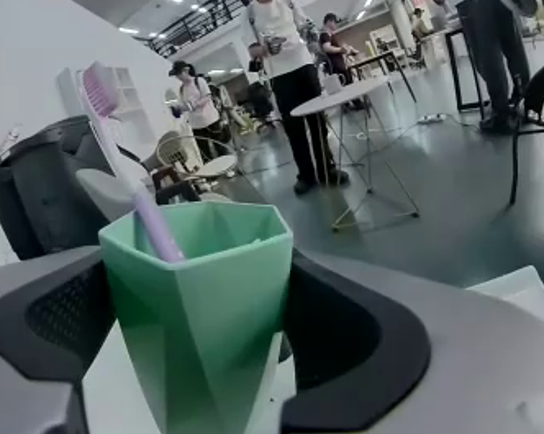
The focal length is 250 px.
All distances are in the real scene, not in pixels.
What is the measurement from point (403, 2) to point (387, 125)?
5.196 m

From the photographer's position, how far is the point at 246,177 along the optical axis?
2.623 meters

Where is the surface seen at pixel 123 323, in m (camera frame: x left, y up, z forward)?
(0.053, -0.044, 0.086)

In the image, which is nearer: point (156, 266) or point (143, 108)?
point (156, 266)

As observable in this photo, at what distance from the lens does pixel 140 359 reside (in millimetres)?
91

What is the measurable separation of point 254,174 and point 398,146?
1.406 m

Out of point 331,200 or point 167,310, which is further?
point 331,200

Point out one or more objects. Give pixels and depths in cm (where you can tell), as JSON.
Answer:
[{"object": "toothbrush", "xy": [115, 136]}, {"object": "cup", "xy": [199, 326], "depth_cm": 7.3}]

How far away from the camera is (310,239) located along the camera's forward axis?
137.9 centimetres

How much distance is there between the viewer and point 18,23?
43.34 inches

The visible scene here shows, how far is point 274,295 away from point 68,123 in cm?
132.8

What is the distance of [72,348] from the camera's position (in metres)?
0.061

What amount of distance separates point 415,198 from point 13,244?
2350 mm

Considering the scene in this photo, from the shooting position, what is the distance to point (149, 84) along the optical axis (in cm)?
300.1

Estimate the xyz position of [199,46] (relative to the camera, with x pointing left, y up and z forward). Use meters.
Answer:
(1.539, 3.867, 4.583)

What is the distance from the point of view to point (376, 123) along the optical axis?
2.687m

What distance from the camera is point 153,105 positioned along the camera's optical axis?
3.012m
